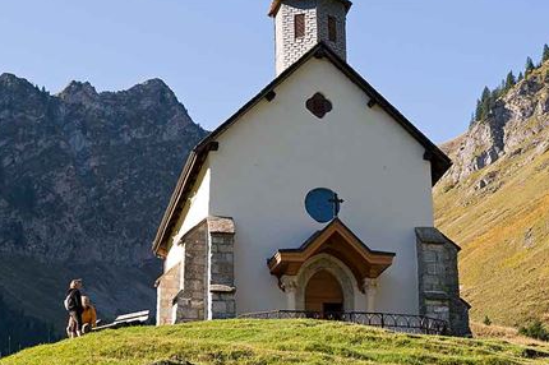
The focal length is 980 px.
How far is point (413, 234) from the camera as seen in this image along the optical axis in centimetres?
3618

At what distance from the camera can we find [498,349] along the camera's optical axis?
2744 centimetres

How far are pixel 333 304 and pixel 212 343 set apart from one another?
12.2 metres

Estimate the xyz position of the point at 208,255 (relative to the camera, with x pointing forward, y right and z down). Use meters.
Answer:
(33.73, -2.25, 2.51)

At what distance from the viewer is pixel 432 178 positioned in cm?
3785

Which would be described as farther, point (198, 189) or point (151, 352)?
point (198, 189)

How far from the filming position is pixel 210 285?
109 feet

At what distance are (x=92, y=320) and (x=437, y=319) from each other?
39.3ft

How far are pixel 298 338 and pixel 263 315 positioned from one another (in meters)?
7.99

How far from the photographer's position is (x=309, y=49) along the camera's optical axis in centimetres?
3833

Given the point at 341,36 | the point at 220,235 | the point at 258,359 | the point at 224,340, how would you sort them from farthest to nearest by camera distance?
the point at 341,36 → the point at 220,235 → the point at 224,340 → the point at 258,359

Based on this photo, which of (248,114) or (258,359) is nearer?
(258,359)

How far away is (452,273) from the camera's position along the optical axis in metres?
35.4

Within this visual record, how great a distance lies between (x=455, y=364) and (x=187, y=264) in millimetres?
12451

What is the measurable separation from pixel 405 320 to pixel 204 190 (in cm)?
866

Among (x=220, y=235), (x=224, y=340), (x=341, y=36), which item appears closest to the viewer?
(x=224, y=340)

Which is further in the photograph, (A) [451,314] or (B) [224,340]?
(A) [451,314]

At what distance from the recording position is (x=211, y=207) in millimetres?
34806

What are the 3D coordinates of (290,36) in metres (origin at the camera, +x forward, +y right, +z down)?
(40.29, 0.66, -5.96)

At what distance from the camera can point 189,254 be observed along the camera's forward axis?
33.8m

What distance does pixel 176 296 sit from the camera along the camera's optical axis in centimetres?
3367

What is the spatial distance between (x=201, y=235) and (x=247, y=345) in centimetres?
1077

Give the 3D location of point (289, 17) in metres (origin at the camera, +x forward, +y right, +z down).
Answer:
(40.44, 0.61, -6.76)
